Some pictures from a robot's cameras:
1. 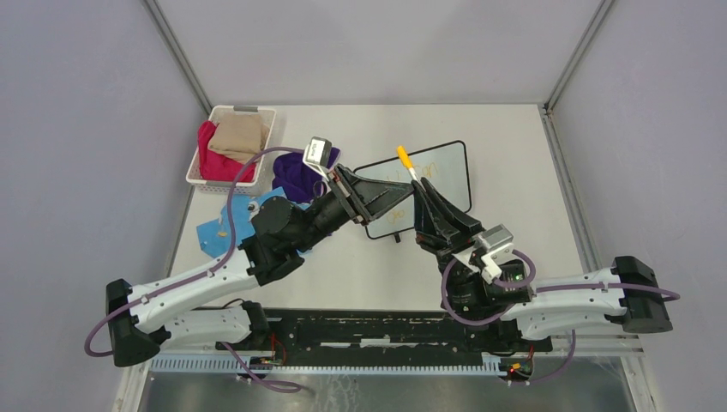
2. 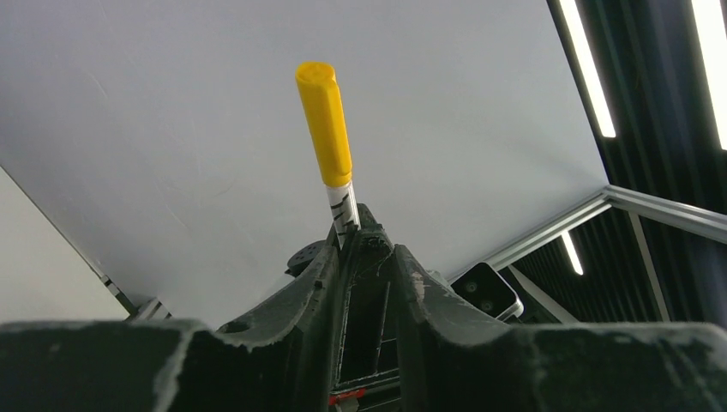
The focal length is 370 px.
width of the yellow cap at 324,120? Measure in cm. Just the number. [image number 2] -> 1.1
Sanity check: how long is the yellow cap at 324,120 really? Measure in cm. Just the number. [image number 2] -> 4.2
